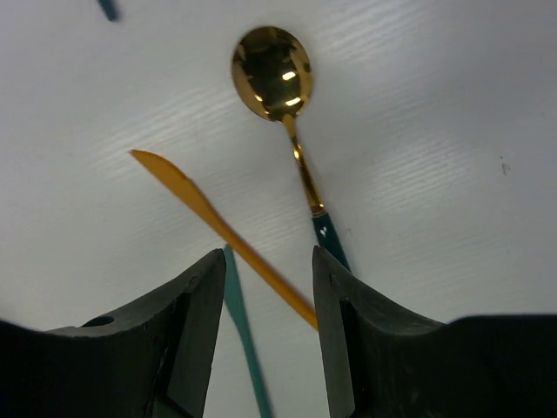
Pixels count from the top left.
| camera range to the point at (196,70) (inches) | 7.1 |
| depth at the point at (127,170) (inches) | 8.1 |
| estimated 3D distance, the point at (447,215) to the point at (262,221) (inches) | 4.2 |
